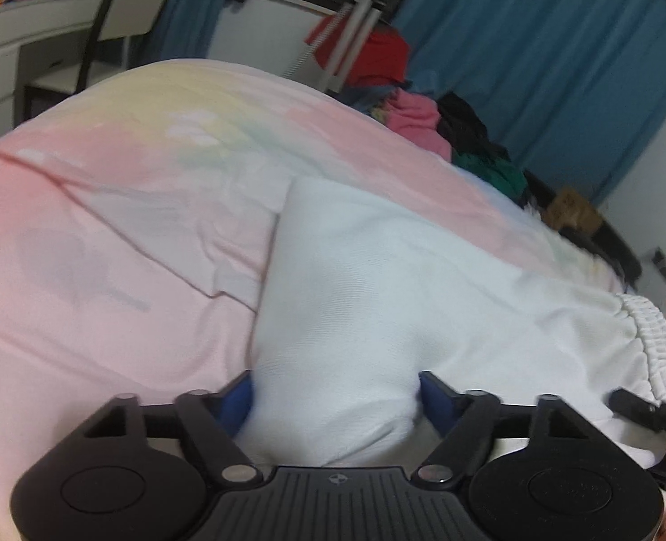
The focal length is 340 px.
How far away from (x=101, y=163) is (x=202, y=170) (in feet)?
0.361

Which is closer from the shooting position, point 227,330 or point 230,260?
point 227,330

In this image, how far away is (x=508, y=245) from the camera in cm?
54.3

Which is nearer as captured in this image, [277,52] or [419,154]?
[419,154]

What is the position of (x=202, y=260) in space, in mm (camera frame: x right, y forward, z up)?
(-96, 234, 8)

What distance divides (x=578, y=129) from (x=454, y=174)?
1.422 meters

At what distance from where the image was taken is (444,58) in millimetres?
1334

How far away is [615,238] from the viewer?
127.7 centimetres

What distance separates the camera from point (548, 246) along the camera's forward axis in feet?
2.114

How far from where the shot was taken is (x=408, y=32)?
1254 mm

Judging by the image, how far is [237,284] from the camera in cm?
23.3

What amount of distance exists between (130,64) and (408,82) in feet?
4.740

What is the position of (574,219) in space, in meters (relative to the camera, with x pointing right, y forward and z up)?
(1.187, 1.329, 0.278)

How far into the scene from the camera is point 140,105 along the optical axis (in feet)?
1.223

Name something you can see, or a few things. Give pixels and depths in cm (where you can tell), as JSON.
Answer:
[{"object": "metal rack", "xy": [349, 33], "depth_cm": 93.5}, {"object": "ribbed elastic waistband", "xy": [654, 342]}]

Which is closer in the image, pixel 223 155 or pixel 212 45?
pixel 223 155

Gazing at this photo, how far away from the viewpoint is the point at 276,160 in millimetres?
408

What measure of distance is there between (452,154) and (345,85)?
52.8cm
